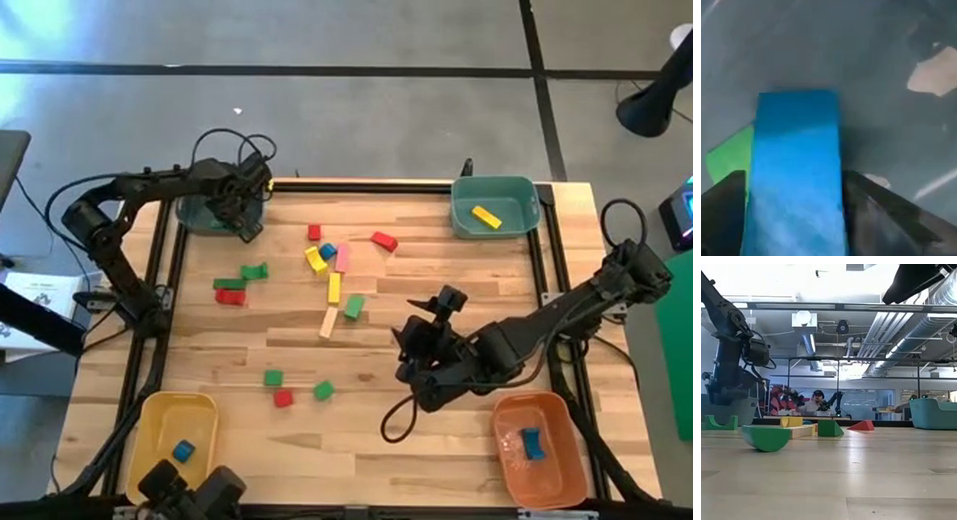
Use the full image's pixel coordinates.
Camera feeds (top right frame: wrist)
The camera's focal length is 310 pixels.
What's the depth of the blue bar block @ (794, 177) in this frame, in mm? 97
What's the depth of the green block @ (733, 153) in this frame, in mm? 125
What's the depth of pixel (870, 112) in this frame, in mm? 123
